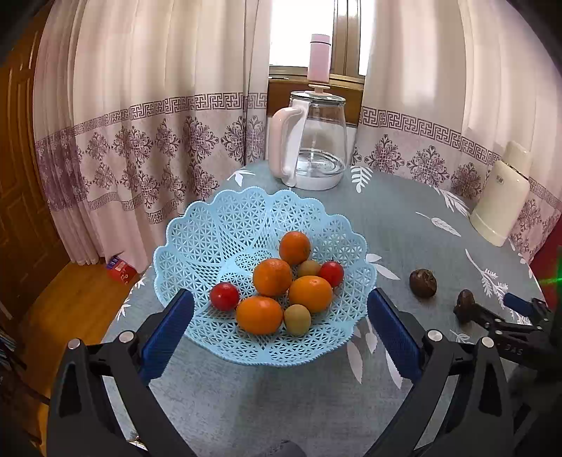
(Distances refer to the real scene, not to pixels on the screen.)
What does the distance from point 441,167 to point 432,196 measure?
151mm

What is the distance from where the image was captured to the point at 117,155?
67.1cm

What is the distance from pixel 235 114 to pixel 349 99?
32.3 cm

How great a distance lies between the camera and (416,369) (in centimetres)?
5.5

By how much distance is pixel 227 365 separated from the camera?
6.28 inches

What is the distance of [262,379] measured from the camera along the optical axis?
153 millimetres

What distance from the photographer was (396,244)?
0.996ft

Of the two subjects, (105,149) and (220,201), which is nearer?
(220,201)

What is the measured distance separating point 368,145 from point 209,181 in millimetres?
494

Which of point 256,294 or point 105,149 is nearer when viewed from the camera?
point 256,294

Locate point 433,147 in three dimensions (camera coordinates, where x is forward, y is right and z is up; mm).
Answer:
(479, 453, 244)

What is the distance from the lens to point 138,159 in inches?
23.53

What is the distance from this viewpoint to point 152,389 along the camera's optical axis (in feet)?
0.40

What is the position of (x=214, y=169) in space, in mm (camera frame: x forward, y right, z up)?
(637, -203, 189)

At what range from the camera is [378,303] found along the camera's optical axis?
9.6cm

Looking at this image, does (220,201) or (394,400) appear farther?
(220,201)

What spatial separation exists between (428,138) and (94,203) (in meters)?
1.42
